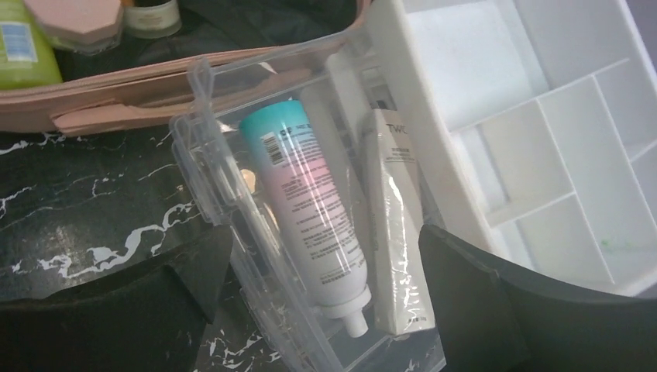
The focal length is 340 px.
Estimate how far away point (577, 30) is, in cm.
25.6
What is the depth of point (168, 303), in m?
0.091
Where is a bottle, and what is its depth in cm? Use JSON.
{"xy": [315, 226], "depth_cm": 20.1}
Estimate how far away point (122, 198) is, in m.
0.320
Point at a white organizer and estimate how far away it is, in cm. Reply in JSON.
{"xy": [521, 77], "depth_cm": 27.0}
